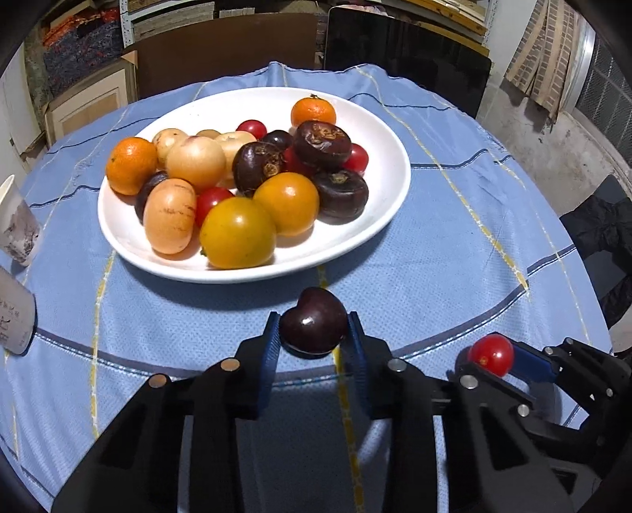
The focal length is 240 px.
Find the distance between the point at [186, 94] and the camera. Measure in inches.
around 11.9 in

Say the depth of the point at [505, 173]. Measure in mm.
around 234 mm

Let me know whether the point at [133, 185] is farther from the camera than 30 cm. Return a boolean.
false

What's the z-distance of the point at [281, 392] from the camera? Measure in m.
around 0.110 m

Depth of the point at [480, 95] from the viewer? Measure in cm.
around 93.3 cm

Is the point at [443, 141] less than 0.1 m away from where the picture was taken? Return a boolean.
false

